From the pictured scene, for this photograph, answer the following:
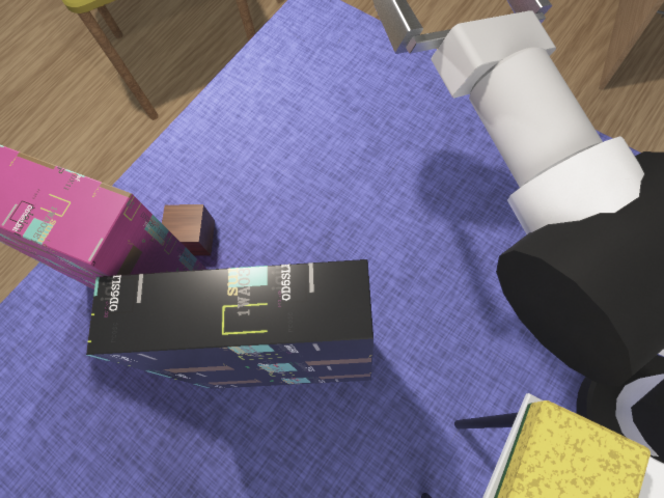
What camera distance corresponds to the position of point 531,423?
270 mm

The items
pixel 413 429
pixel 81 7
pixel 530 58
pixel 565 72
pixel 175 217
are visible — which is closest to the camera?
pixel 530 58

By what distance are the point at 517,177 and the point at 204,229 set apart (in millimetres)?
406

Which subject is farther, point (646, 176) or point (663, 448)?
point (663, 448)

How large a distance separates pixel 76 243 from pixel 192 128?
41.9cm

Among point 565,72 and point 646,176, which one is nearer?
point 646,176

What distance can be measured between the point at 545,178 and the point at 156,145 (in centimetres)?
56.9

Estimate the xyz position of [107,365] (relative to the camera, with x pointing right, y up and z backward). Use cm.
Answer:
(-27.3, -14.2, -60.2)

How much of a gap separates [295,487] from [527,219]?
0.395m

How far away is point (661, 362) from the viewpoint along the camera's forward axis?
0.526m

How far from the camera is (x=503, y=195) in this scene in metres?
0.643

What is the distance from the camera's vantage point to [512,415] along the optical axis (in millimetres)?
333

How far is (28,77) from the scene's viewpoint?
5.529 ft

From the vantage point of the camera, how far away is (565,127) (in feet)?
0.982

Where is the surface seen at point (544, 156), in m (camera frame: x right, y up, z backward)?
(0.130, 0.057, -0.303)

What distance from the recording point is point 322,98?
2.348 feet

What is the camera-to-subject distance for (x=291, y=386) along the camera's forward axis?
578 mm
